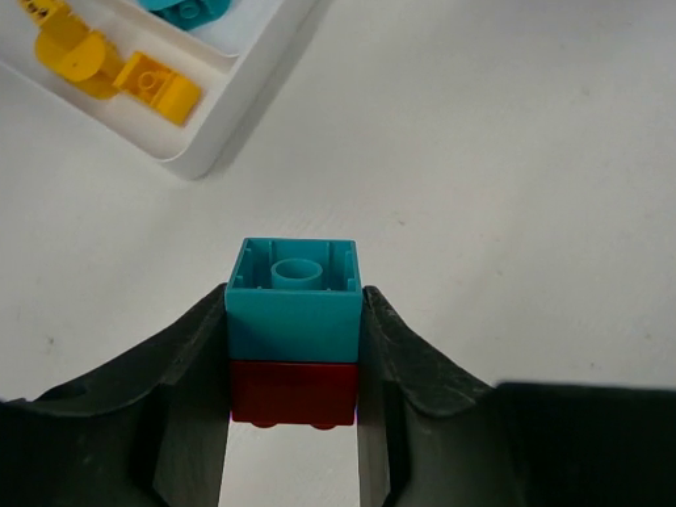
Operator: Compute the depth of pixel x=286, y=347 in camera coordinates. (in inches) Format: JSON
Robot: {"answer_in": 4.8}
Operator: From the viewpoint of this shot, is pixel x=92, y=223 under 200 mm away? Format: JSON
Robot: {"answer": false}
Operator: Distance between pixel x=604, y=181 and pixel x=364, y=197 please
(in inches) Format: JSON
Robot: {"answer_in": 5.8}
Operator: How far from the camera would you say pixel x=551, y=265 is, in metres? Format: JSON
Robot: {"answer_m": 0.318}
